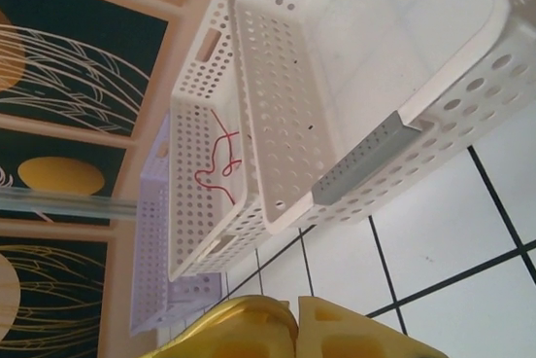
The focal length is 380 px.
My fingers need to get to the white basket @ (364, 30). Left or right, up or down, forward or back, by how much each (millimeters)?
66 mm right, 36 mm up, 302 mm forward
